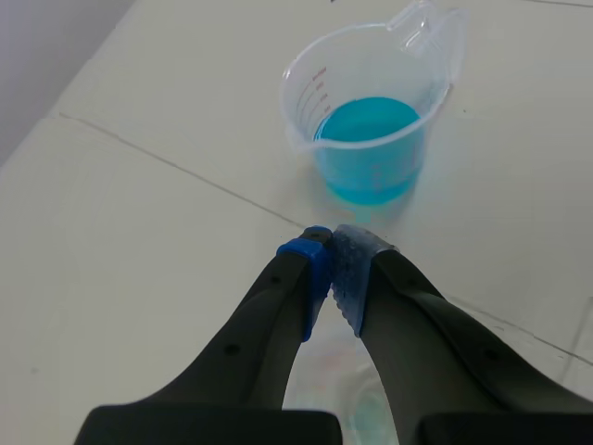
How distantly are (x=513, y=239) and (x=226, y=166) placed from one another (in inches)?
8.71

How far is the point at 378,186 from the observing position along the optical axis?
23.6 cm

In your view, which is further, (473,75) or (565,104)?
(473,75)

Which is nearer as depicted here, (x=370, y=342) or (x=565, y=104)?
(x=370, y=342)

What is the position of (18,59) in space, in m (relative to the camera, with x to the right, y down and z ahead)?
(-0.379, -0.229, 0.486)

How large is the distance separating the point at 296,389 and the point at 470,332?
7.05 inches

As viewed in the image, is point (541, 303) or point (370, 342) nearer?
point (370, 342)

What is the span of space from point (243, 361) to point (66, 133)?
415 millimetres

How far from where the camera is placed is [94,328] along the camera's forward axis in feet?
0.932

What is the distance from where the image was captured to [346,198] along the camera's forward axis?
10.31 inches

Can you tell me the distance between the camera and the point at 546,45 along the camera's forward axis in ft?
0.901

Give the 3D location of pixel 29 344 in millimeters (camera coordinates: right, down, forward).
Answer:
(-220, 94, 294)

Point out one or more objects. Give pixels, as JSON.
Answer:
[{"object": "blue beaker", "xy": [372, 138]}]

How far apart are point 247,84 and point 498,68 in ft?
0.693

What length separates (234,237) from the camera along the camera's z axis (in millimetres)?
282

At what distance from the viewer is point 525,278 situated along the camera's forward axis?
217 millimetres

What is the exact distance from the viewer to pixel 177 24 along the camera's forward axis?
403 millimetres

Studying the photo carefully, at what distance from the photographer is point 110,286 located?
295mm
